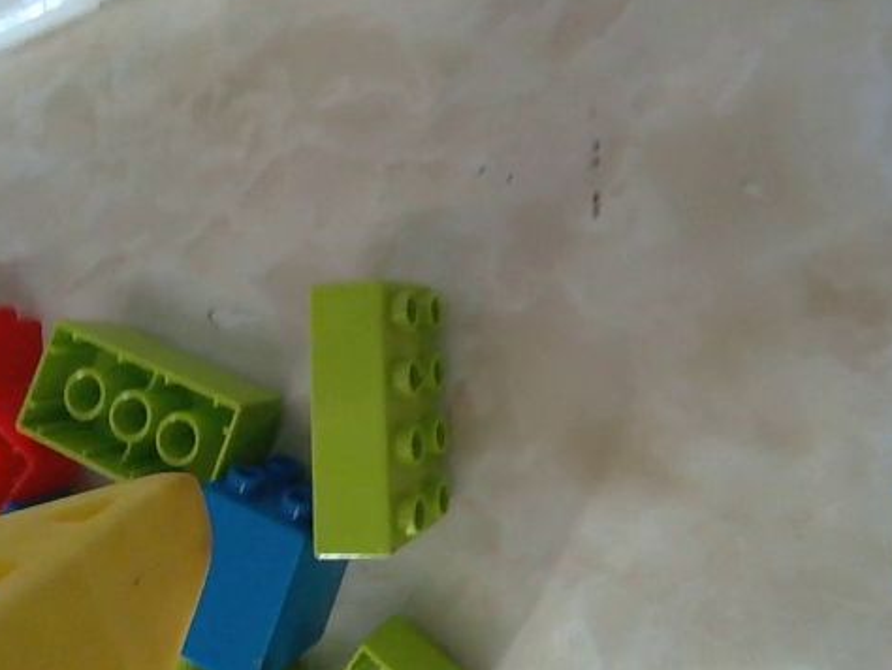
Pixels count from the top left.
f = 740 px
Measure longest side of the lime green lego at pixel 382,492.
6.2cm

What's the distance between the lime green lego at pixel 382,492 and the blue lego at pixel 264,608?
4.1cm

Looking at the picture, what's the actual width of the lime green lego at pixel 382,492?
3.4cm

